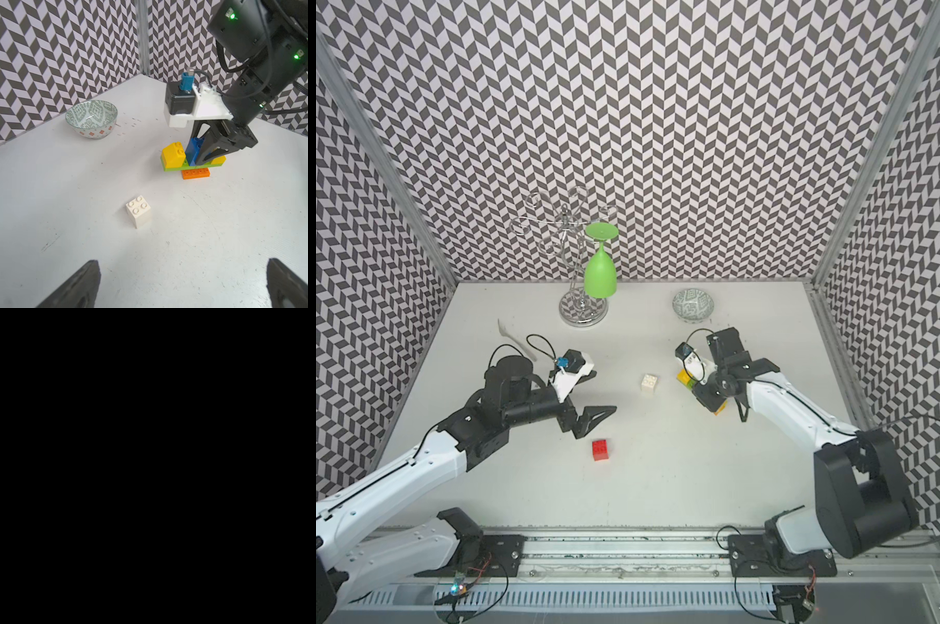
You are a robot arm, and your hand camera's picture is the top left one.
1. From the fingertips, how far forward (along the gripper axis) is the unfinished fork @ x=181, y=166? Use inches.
9
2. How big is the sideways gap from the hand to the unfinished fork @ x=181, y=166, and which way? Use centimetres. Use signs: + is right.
2
